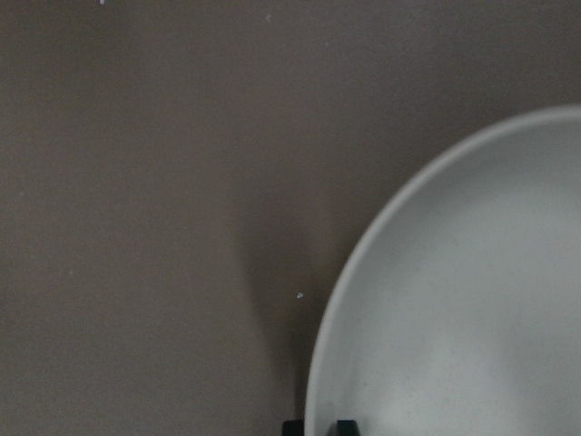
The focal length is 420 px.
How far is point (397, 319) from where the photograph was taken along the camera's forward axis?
6.30 inches

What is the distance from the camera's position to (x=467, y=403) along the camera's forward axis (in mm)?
162

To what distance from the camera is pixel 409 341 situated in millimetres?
161

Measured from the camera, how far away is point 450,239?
161 millimetres

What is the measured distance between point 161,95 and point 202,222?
48mm

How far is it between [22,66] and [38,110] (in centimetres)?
1.6

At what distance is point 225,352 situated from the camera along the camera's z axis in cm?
15.5

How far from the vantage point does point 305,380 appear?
0.16 meters

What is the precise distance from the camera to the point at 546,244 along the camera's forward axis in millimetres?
163

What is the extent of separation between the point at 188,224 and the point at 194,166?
21 millimetres

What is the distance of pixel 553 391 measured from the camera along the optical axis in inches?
6.45

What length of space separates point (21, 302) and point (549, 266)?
0.20 meters

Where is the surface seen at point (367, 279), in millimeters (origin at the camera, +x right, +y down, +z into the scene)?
(29, 22, 158)

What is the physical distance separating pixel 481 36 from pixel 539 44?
26 mm

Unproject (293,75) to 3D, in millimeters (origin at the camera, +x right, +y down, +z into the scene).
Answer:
(1, -55, 159)

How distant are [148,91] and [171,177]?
0.106 feet

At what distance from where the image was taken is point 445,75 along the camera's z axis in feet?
0.55

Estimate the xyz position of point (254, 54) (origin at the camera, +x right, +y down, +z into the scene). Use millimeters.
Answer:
(-14, -62, 158)
